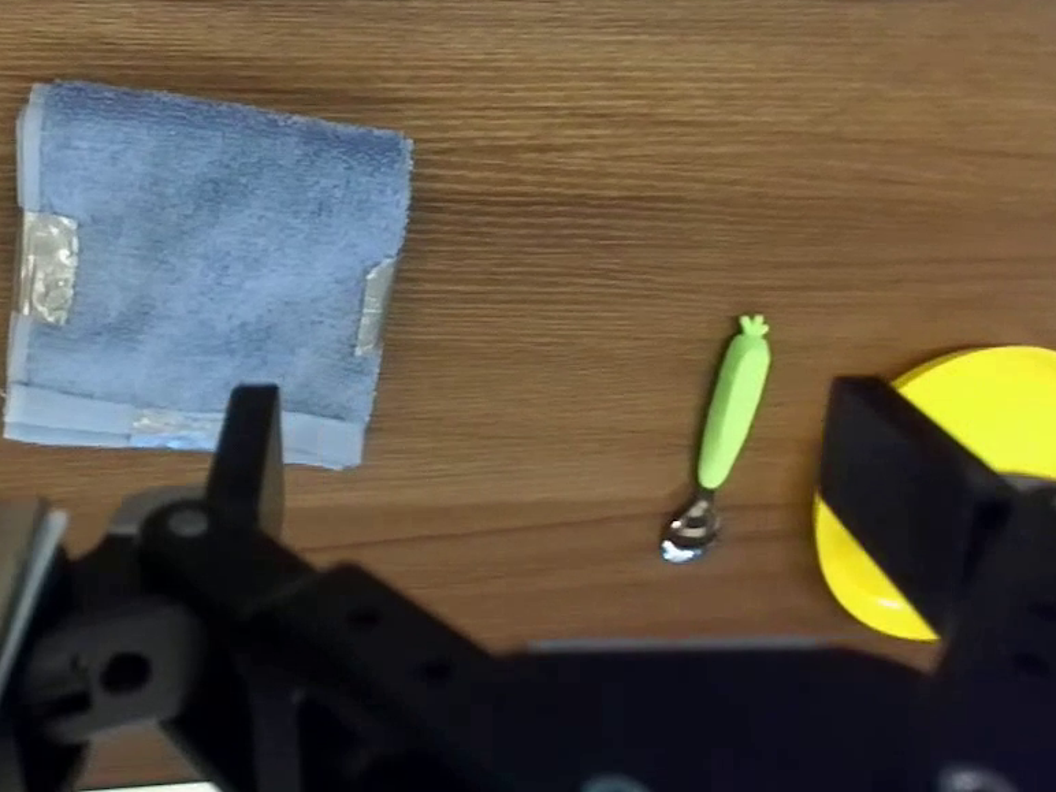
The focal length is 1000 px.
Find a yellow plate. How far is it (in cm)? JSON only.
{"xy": [1040, 411], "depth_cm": 53.1}
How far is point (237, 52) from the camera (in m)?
0.429
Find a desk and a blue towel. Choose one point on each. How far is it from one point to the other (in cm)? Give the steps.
Desk: pixel (532, 149), depth ≈ 46.0 cm
Blue towel: pixel (207, 244), depth ≈ 41.9 cm
Gap in the image plane ≈ 14.9 cm
Depth gap = 46.0 - 41.9 = 4.1 cm
Distance = sqrt(gap in the image plane^2 + depth gap^2) = sqrt(14.9^2 + 4.1^2) = 15.5 cm
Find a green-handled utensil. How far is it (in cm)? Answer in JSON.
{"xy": [733, 404], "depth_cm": 49.6}
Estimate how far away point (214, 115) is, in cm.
41.4
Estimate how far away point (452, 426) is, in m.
0.499
